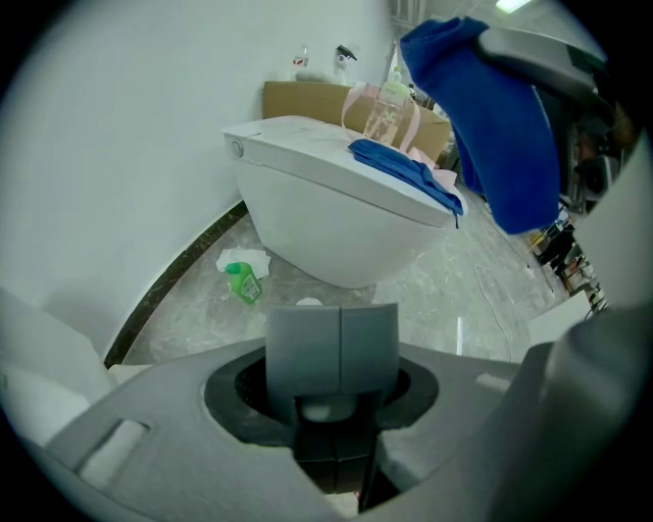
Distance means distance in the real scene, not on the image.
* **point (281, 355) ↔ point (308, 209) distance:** 35cm
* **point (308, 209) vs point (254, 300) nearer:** point (308, 209)
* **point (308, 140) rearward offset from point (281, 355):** 25cm
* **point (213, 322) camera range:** 49cm
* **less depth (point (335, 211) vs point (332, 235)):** point (335, 211)
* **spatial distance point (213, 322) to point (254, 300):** 18cm
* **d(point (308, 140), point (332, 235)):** 24cm
